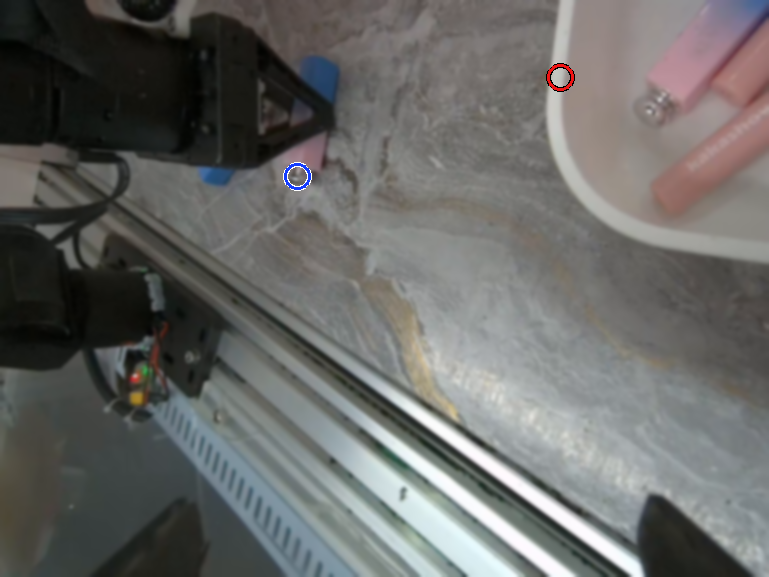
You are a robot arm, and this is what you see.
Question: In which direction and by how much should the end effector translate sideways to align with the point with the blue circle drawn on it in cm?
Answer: 9.7 cm left

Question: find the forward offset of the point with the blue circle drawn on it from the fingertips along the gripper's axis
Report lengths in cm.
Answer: 26.2 cm

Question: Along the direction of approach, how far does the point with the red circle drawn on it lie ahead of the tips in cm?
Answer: 11.6 cm

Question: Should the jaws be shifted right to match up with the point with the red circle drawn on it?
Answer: yes

